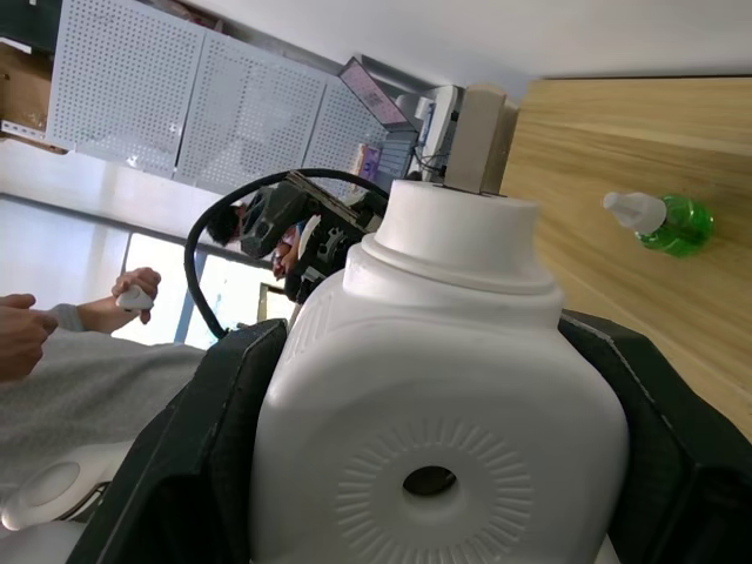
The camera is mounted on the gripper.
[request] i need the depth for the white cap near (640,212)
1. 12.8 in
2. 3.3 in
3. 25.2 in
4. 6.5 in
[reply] 1
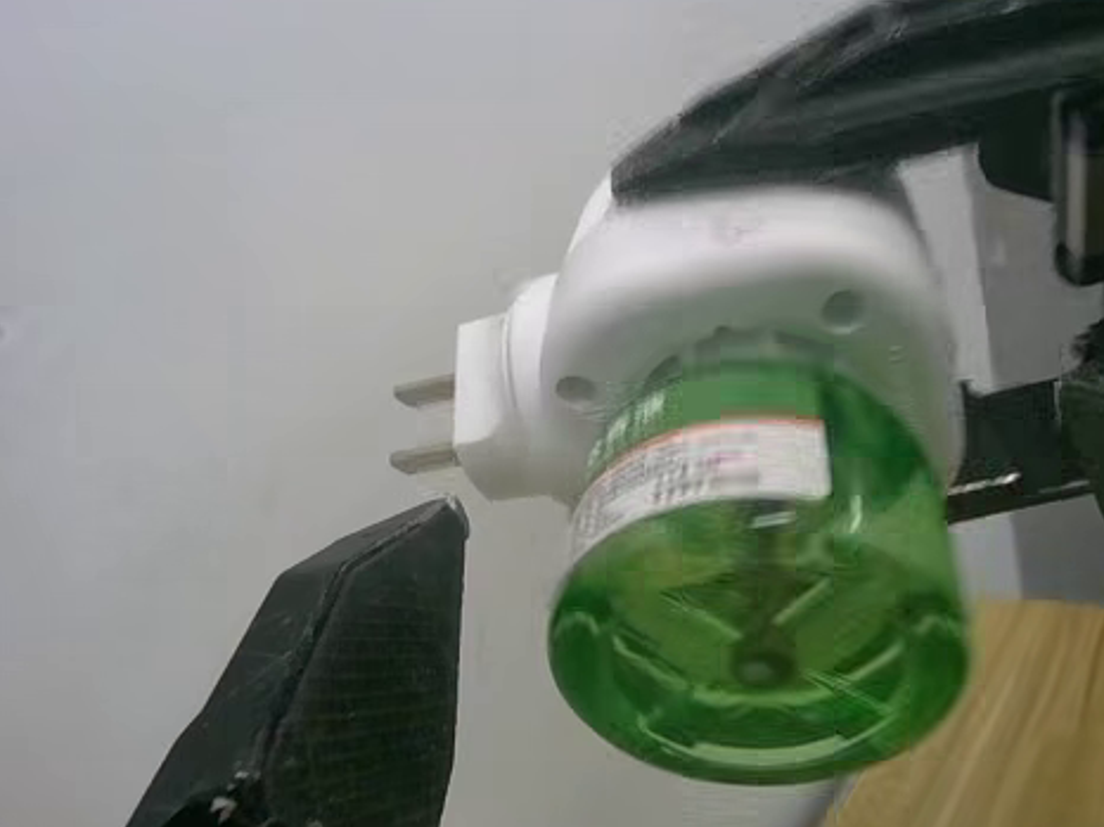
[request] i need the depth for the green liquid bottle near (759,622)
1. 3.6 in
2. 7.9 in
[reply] 1
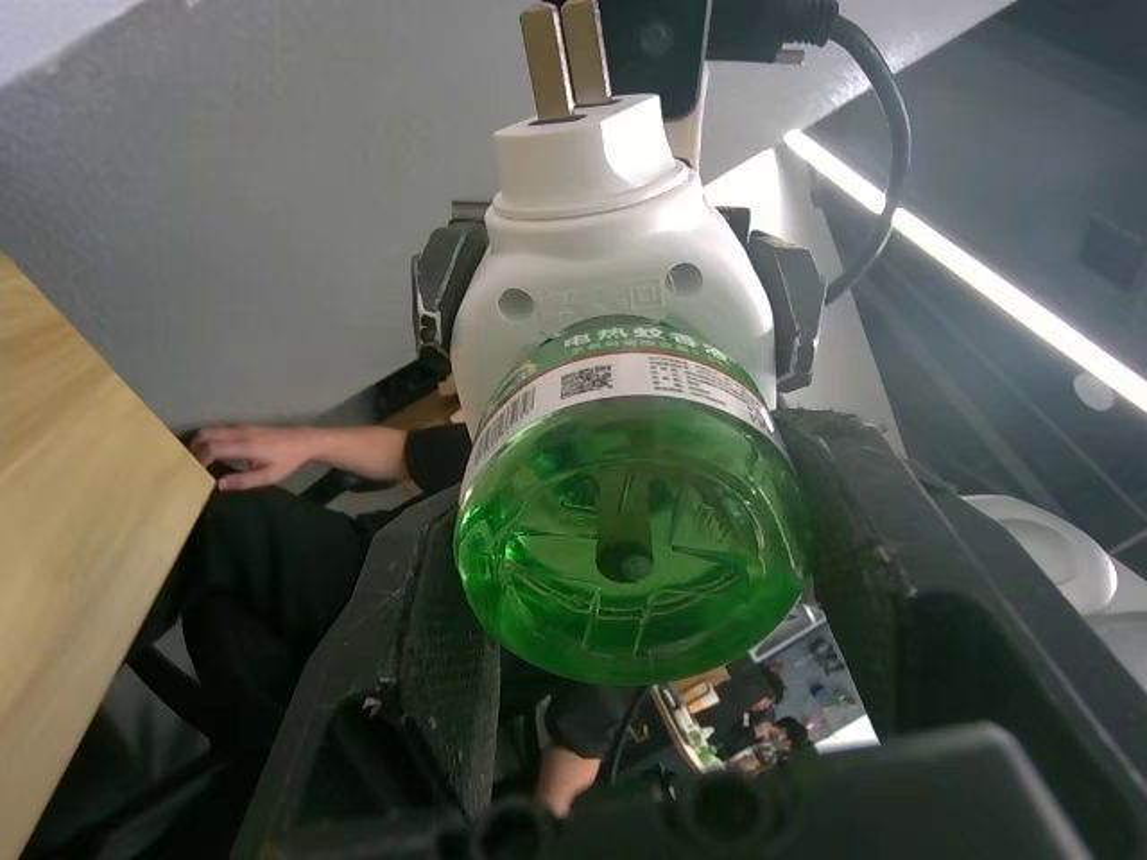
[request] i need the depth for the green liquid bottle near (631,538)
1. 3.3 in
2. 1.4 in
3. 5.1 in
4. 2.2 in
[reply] 1
